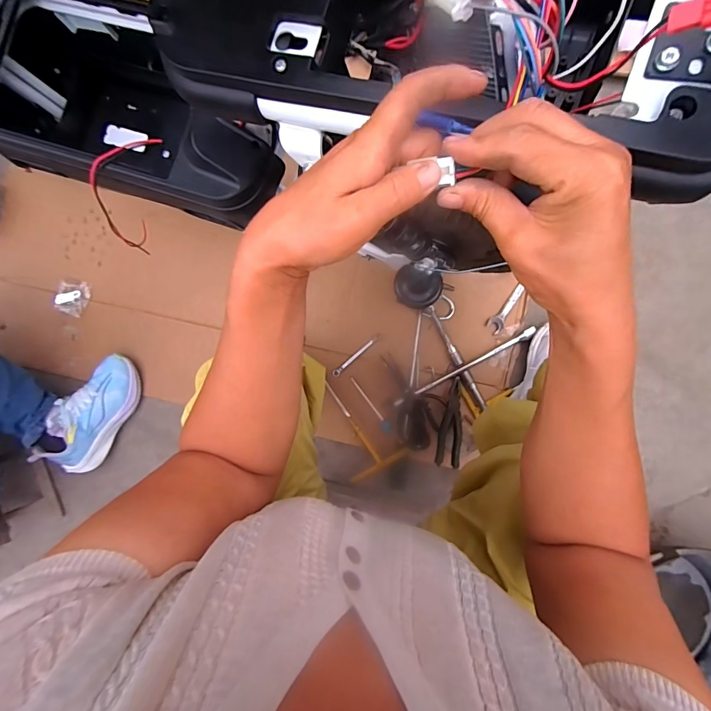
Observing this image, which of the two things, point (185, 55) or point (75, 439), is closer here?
point (185, 55)

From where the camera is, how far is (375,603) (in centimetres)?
23.3

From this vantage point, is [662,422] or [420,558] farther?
[662,422]

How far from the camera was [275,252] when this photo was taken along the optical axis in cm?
22.5

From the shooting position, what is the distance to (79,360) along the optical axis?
36.35 inches

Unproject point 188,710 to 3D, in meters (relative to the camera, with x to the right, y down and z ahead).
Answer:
(-0.068, 0.144, 0.155)

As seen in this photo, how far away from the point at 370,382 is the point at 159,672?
0.722m

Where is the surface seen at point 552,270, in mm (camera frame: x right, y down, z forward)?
(108, -47, 209)

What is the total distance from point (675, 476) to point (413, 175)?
3.156 ft

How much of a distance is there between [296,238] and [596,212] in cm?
15.3

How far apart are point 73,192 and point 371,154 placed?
999 mm

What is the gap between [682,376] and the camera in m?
0.812

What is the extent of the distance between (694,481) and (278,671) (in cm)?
100.0

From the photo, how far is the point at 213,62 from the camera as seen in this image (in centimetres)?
30.5

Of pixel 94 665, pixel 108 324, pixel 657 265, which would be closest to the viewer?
pixel 94 665

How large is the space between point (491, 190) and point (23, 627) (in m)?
0.304

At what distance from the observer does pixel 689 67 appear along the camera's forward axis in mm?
235

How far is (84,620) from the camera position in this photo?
16.9 centimetres

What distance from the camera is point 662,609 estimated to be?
0.246 meters

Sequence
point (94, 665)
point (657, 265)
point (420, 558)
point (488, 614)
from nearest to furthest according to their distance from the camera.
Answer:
point (94, 665) → point (488, 614) → point (420, 558) → point (657, 265)

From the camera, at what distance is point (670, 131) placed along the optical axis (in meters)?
0.232

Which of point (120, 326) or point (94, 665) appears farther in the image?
point (120, 326)

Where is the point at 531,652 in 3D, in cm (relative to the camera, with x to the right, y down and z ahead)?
(9.8, 16.5, 21.3)
